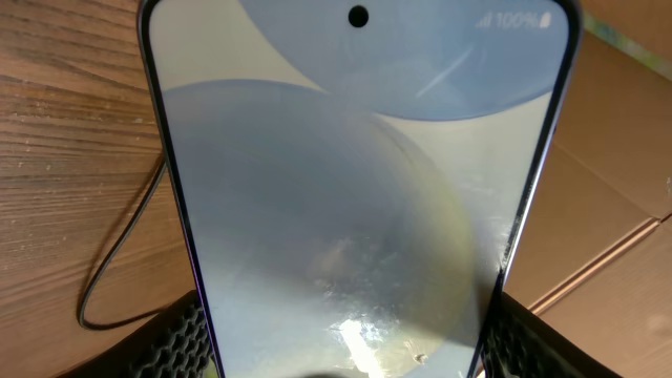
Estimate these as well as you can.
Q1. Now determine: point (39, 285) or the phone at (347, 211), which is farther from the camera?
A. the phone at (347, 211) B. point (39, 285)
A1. B

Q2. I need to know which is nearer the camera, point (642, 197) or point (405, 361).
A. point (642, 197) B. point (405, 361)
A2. B

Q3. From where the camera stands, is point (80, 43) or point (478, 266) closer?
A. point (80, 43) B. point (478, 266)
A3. B

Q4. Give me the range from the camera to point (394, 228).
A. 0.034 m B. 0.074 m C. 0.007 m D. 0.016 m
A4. B

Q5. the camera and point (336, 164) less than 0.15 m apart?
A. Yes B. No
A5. A

